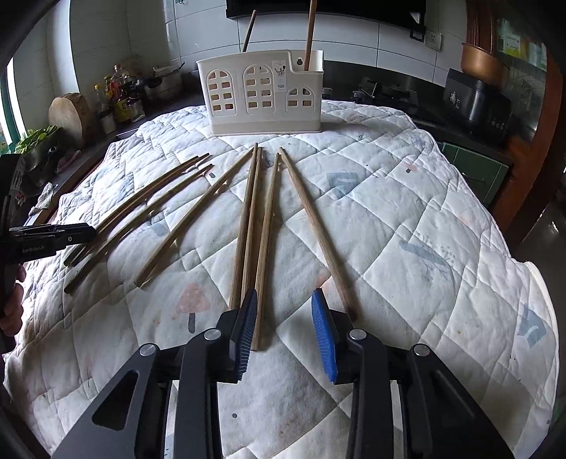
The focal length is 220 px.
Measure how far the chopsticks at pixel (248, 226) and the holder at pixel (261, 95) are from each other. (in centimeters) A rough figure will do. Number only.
23
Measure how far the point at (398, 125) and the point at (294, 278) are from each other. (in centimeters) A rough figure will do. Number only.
42
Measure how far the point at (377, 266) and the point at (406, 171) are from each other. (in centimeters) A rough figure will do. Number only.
17
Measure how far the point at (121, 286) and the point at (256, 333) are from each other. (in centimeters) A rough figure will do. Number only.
13
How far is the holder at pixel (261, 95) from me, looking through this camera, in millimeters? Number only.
277
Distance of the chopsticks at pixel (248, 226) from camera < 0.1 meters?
no
